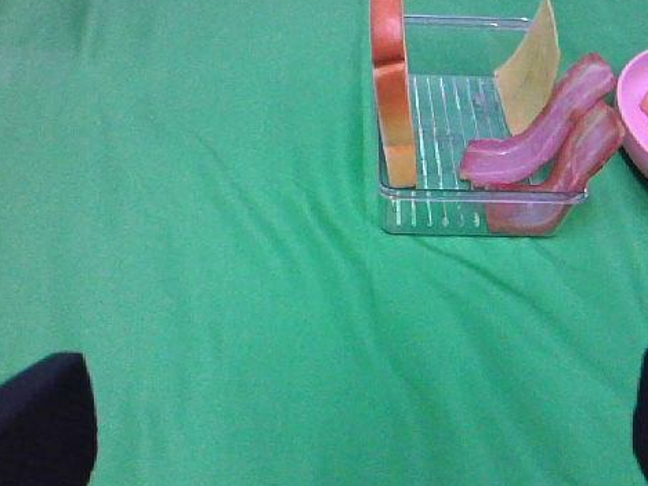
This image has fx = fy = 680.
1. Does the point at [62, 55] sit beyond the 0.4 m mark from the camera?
Yes
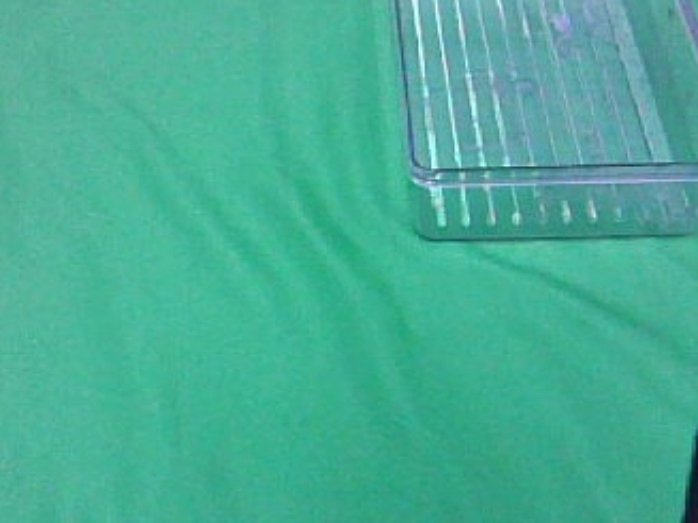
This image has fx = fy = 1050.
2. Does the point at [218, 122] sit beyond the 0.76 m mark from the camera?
No
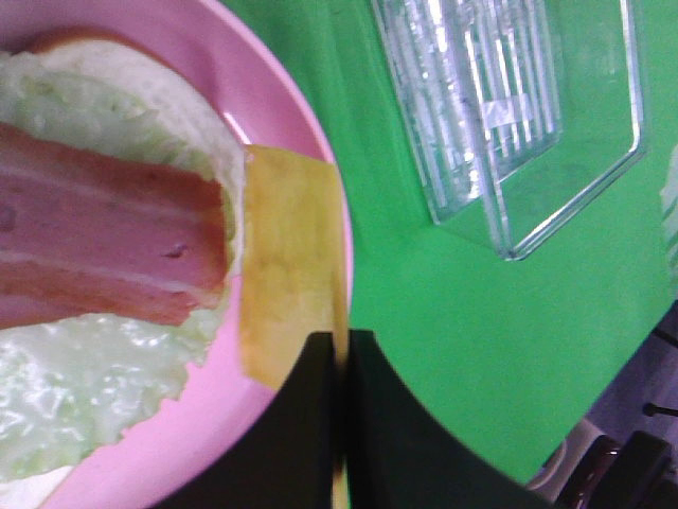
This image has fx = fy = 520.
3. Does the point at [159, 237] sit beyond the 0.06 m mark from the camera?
Yes
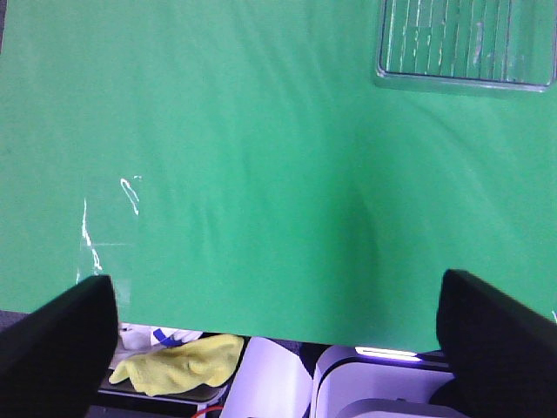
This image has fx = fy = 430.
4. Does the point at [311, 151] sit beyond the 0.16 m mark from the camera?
Yes
